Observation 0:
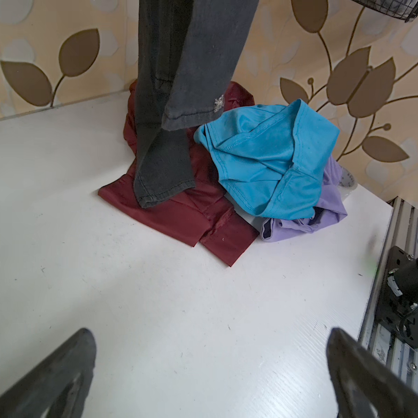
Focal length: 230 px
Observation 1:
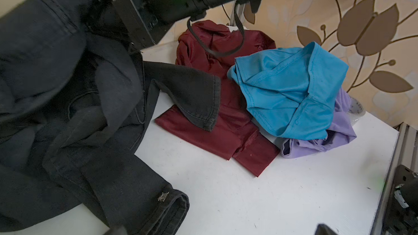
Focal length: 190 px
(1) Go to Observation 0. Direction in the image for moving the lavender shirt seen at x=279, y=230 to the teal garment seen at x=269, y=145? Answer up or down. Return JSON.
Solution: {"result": "up"}
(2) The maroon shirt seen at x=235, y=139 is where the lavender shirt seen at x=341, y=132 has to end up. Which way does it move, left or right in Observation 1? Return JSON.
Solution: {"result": "left"}
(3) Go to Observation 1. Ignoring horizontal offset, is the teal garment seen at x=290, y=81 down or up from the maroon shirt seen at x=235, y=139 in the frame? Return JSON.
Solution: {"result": "up"}
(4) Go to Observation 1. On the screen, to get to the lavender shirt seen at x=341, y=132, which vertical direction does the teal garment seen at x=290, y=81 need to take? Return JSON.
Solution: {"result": "down"}
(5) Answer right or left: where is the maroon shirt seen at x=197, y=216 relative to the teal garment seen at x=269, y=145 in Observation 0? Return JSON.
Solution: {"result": "left"}
